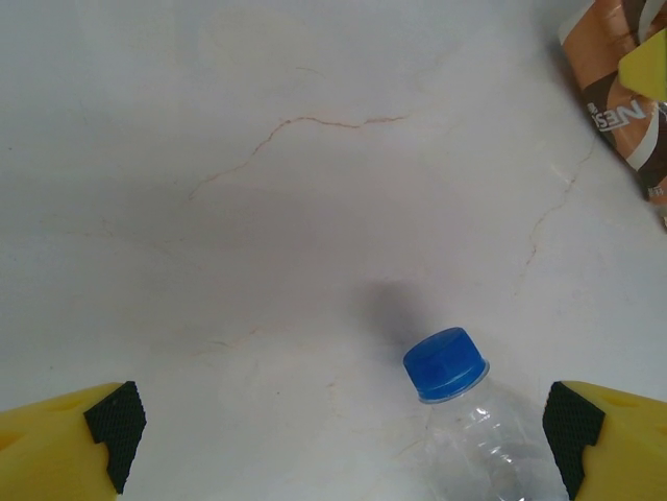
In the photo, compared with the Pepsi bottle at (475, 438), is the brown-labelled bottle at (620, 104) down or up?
up
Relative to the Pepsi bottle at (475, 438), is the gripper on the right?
no
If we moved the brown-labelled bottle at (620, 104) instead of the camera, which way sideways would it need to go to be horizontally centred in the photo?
left
